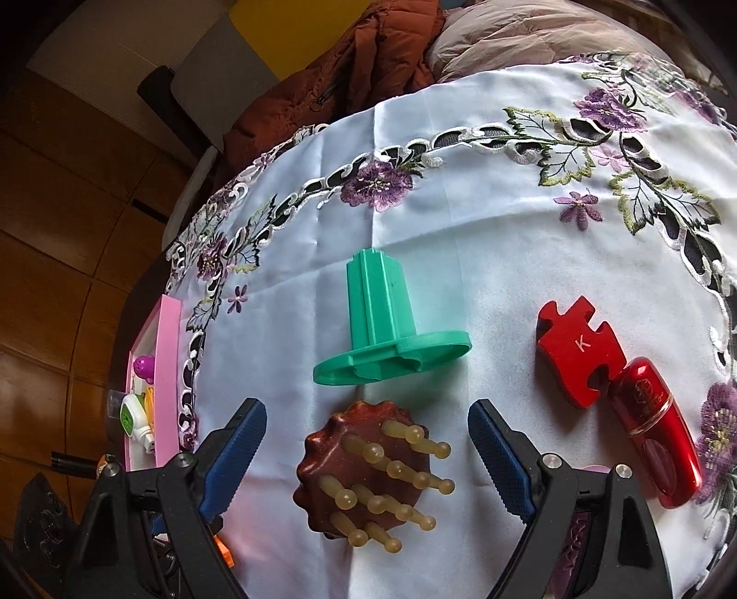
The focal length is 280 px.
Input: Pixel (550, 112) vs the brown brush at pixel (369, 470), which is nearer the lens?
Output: brown brush at pixel (369, 470)
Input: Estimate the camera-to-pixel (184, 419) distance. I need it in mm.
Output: 239
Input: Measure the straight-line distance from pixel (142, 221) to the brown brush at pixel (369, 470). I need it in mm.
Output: 1392
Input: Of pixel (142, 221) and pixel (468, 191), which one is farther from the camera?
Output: pixel (142, 221)
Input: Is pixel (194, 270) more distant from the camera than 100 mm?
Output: Yes.
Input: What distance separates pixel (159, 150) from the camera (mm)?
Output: 948
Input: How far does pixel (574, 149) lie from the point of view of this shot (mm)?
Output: 120
